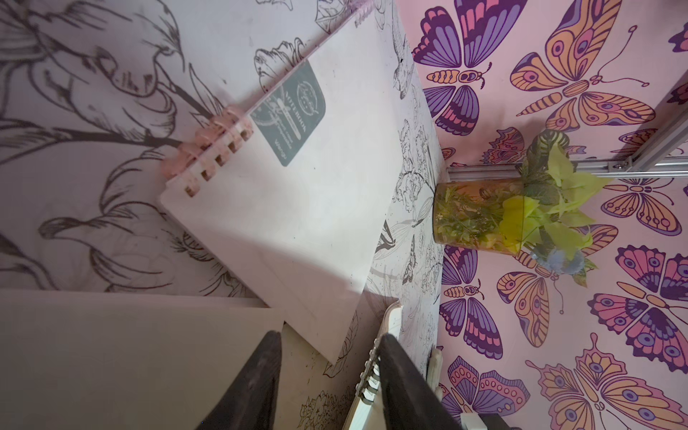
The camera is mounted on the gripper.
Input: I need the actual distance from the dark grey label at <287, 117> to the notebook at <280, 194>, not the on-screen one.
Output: 0.044 metres
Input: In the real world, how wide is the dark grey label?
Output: 0.034 metres
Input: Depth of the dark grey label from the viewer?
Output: 0.144 metres
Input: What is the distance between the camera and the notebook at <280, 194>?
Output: 0.141 metres
